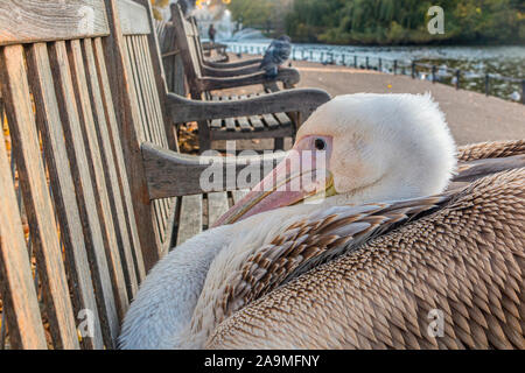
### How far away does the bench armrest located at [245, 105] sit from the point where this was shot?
Depth: 70.0 in.

